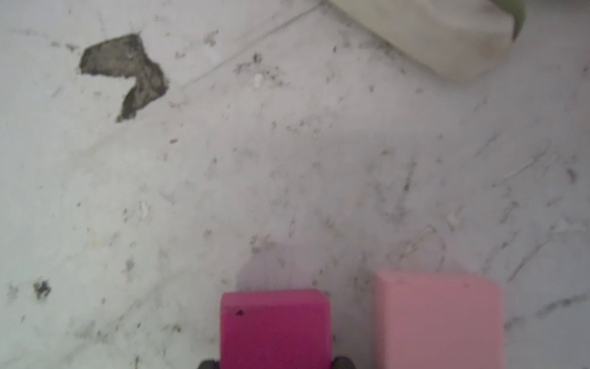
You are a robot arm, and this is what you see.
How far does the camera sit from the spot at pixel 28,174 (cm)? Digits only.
11.1

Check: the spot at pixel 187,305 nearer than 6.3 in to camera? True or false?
True.

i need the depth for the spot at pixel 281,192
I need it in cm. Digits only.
10.8

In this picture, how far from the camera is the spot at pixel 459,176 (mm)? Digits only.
107

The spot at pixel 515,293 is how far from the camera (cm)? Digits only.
10.4

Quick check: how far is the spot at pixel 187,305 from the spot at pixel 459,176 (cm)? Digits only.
9.1

